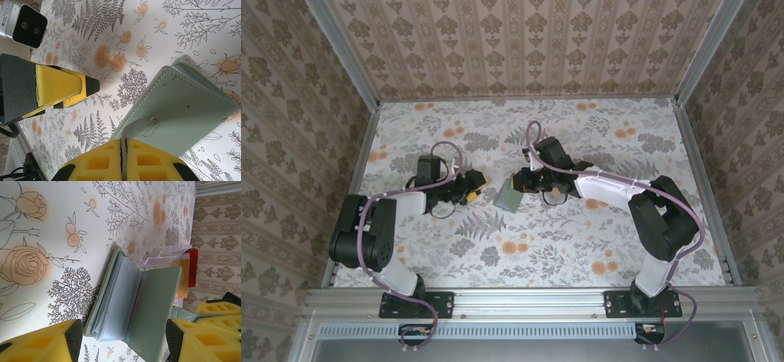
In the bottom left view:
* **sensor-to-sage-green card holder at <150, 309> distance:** 16.7 cm
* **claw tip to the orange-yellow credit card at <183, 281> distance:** 21.9 cm
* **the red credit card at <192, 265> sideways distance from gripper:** Right by 13.7 cm
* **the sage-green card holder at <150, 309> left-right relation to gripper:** Right
